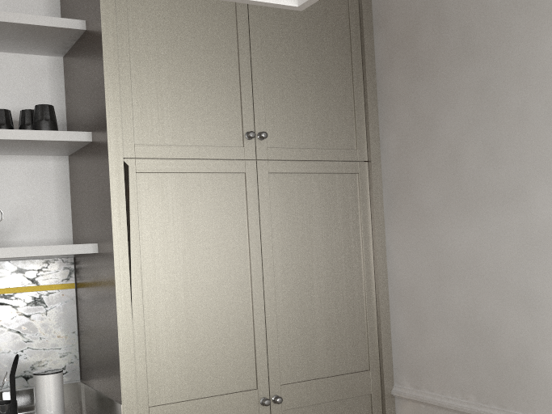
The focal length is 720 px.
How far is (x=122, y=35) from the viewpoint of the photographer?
233 centimetres

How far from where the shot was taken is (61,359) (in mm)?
2637

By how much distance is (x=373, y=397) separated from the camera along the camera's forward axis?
2.68 m

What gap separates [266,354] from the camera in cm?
248

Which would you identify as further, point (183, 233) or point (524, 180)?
point (183, 233)

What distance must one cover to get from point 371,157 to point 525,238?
2.53 ft

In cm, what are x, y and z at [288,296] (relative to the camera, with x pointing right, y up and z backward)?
(5, -32, -255)

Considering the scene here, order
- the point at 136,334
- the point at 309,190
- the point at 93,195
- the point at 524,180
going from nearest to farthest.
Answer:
the point at 524,180
the point at 136,334
the point at 93,195
the point at 309,190

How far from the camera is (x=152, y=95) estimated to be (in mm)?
2367

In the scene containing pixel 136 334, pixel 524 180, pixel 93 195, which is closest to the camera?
pixel 524 180

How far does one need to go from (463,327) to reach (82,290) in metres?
1.36

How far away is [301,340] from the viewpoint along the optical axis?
256cm

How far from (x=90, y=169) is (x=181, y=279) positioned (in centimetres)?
49

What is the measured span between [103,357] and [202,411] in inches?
14.7

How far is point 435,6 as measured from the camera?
2.47 metres

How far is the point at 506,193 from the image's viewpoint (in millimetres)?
2194

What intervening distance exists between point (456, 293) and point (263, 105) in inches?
36.7

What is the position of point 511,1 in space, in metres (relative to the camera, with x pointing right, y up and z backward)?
(0.71, 0.62, -2.17)

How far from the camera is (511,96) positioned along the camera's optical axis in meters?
2.17

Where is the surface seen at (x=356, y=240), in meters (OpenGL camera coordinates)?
(0.31, -0.13, -2.71)

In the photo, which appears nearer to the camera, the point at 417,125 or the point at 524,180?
the point at 524,180

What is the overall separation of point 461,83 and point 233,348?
1.17m
